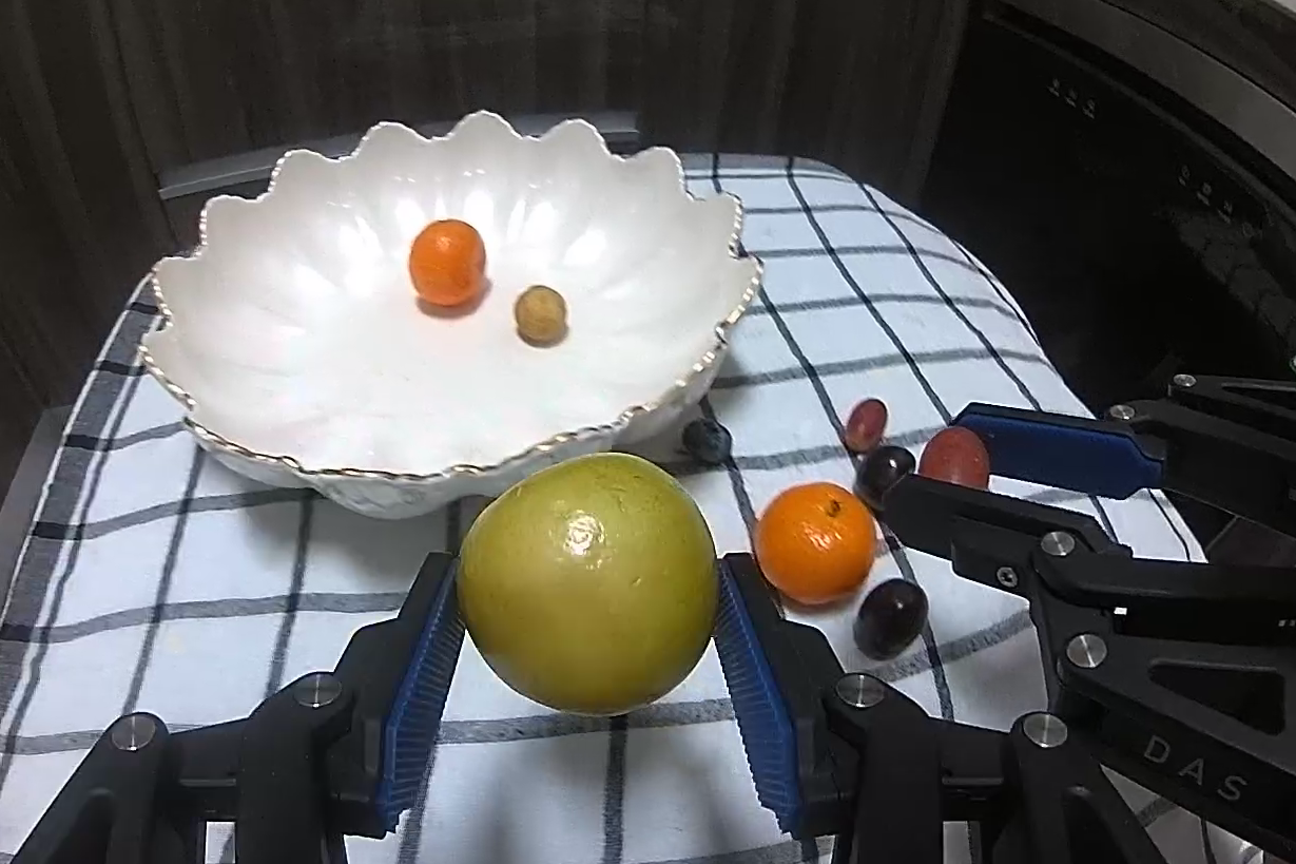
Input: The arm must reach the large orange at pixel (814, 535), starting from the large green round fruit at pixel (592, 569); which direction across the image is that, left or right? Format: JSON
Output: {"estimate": "right"}
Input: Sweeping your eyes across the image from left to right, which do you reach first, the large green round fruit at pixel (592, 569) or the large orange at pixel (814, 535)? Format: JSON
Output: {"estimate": "the large green round fruit"}
